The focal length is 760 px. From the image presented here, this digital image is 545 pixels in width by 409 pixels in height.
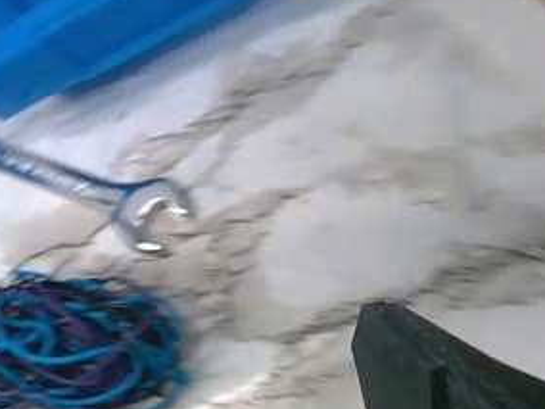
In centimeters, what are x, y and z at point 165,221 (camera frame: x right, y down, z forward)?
(-4.1, 0.7, 28.7)

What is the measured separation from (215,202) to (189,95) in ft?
0.160

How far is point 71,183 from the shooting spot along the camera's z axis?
1.004 feet

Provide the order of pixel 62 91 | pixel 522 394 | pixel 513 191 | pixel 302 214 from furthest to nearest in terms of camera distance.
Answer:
pixel 62 91, pixel 302 214, pixel 513 191, pixel 522 394

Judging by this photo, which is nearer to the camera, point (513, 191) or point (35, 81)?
point (513, 191)

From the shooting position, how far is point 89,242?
0.297m

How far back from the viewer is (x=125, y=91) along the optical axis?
31.3 centimetres

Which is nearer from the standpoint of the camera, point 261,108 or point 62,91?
point 261,108

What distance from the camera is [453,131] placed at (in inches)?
10.24

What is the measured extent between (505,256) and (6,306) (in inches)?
6.81

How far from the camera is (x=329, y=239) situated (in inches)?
10.37

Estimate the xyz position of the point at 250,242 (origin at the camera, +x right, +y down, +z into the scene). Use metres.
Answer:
(-0.009, 0.014, 0.273)

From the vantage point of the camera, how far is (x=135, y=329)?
0.249 meters

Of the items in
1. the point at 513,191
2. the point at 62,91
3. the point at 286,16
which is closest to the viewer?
the point at 513,191

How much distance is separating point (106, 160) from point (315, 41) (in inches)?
3.79

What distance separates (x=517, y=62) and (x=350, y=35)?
59 mm

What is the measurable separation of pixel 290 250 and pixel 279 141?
0.042 meters

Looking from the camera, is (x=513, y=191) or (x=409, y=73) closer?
(x=513, y=191)

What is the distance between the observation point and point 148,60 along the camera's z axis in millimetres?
314

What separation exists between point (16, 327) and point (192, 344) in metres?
0.064

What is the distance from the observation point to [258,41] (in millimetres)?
298

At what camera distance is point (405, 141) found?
0.265 meters

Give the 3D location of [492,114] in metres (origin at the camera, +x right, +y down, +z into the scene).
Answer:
(0.071, -0.029, 0.257)
